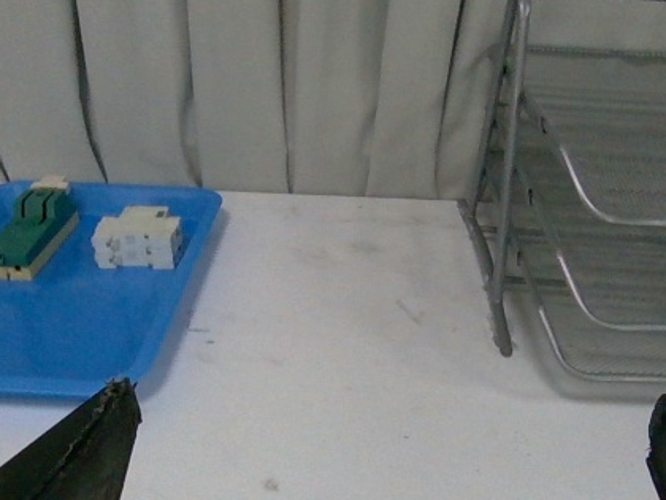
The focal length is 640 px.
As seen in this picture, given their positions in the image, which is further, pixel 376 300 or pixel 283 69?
pixel 283 69

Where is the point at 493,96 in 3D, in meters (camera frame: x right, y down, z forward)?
(0.163, -0.156, 0.646)

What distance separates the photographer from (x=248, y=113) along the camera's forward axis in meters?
0.703

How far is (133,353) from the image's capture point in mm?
504

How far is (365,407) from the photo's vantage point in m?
0.468

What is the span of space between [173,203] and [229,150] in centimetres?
9.9

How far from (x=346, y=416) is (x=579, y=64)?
0.453 metres

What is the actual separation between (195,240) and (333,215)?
0.580 feet

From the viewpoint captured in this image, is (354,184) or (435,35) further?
(354,184)

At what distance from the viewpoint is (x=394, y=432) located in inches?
17.62

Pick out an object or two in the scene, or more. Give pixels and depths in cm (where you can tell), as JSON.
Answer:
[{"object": "white blocky component", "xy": [140, 240], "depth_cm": 58.0}, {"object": "rack", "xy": [662, 183]}, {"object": "green terminal block", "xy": [30, 234], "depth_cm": 59.4}]

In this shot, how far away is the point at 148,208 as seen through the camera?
2.018ft

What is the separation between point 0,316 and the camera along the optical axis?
54.1 centimetres

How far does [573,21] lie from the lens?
2.109ft

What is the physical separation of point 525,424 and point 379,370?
0.116 meters

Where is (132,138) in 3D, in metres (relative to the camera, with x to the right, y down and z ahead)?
(-0.228, -0.126, 0.717)

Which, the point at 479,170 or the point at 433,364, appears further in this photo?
the point at 479,170

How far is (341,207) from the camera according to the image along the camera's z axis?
0.739 metres
